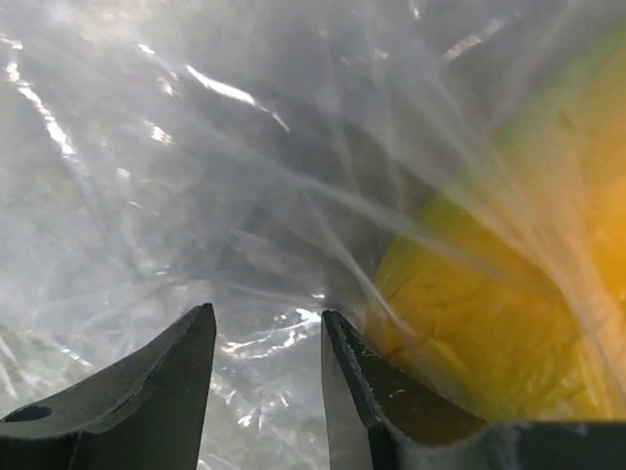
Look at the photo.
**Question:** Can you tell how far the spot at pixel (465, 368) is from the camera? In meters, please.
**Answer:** 0.134 meters

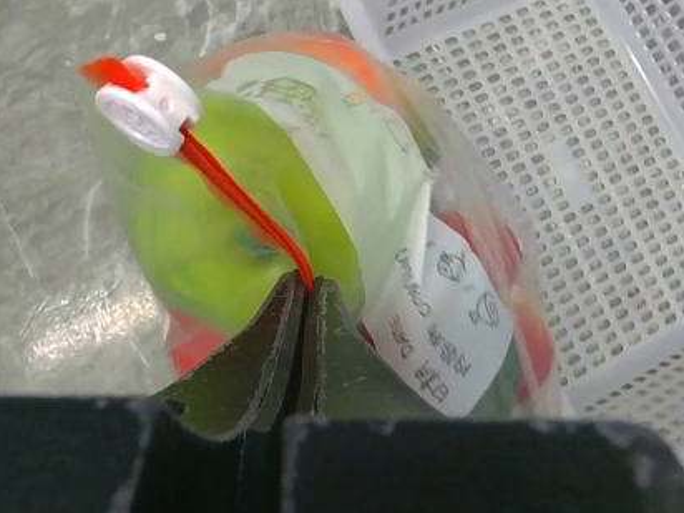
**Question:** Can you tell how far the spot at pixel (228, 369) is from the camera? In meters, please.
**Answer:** 0.091 meters

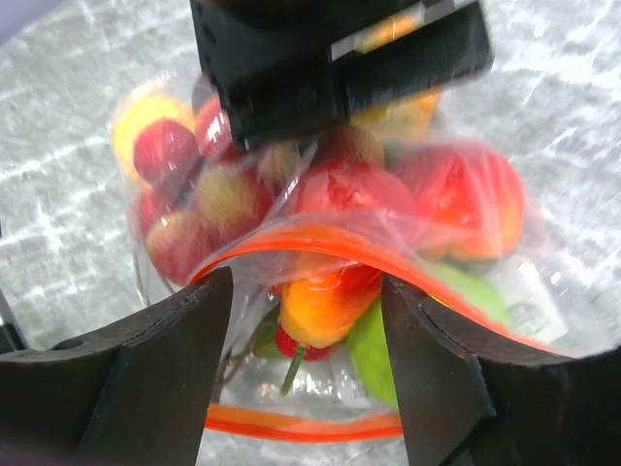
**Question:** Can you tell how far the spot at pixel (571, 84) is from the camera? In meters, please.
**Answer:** 0.269 meters

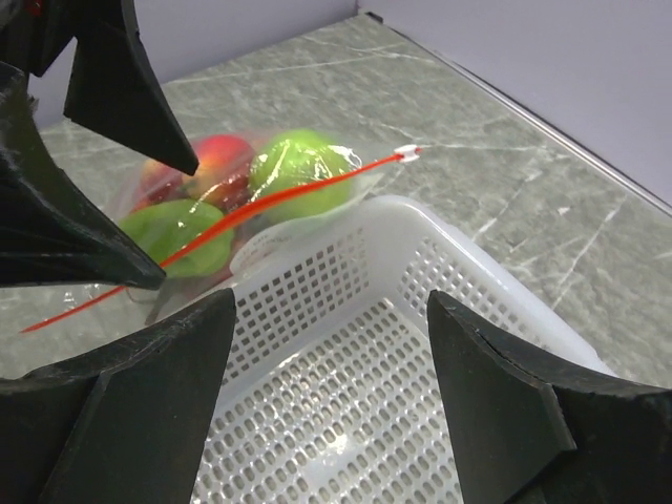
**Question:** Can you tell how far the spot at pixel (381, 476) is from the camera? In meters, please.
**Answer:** 0.328 meters

